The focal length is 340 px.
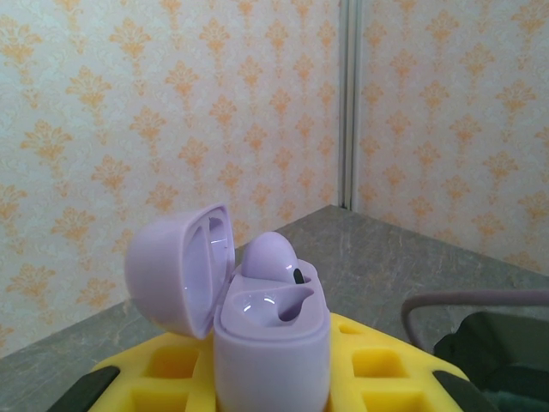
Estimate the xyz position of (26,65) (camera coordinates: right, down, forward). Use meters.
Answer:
(-0.304, -0.176, 0.417)

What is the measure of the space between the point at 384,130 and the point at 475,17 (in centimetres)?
26.8

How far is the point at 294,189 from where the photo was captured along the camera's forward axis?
79.9 centimetres

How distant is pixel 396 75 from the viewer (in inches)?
28.40

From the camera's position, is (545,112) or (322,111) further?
(322,111)

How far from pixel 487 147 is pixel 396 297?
1.126ft

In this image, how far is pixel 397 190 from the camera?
0.805 m

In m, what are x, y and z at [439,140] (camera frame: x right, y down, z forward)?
(0.351, -0.138, 0.696)

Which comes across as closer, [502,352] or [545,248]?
[502,352]

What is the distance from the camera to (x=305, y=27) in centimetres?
69.1

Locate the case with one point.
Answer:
(270,343)

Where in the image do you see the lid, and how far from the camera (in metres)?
[176,266], 0.054 metres

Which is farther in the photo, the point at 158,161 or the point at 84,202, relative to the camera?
the point at 158,161

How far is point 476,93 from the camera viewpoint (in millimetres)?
619

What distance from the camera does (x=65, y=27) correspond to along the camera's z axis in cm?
43.3

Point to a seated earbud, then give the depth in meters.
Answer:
[270,257], 0.075 meters

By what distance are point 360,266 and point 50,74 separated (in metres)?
0.570

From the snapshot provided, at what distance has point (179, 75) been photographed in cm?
54.7

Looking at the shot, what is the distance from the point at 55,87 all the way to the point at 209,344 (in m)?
0.496

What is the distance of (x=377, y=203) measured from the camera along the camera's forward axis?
861 millimetres
